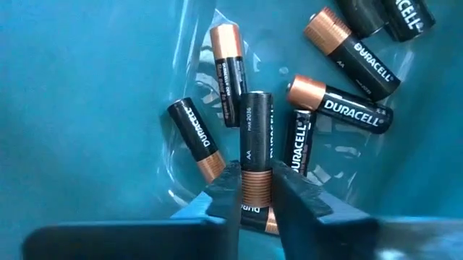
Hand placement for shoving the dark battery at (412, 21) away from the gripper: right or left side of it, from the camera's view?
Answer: Left.
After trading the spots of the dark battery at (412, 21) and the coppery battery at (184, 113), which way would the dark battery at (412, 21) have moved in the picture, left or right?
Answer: Left.
